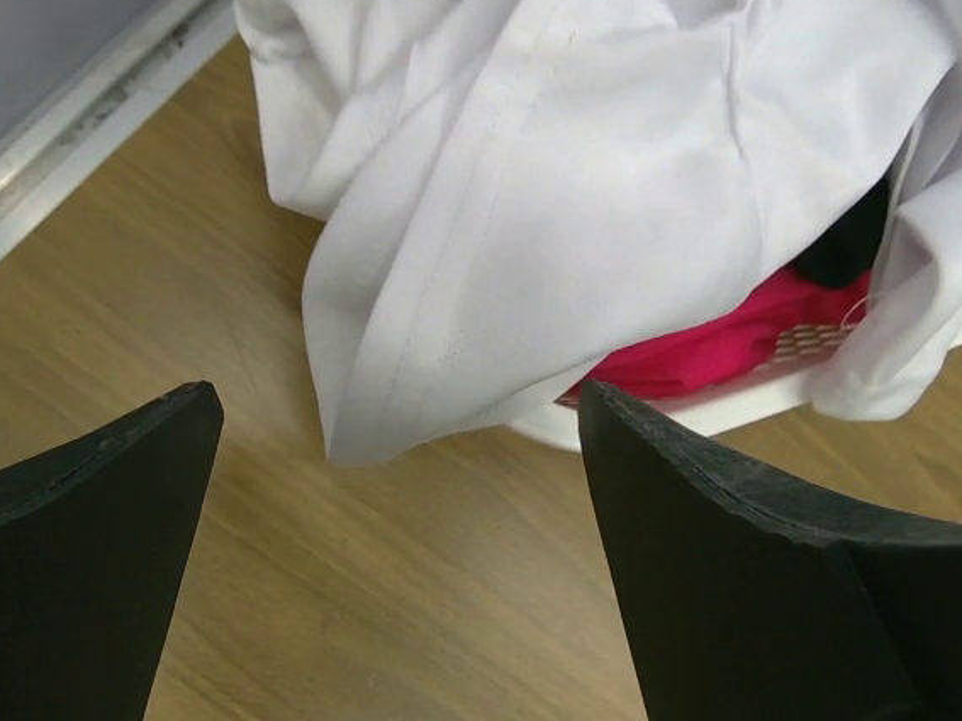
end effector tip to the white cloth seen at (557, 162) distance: 6.2 cm
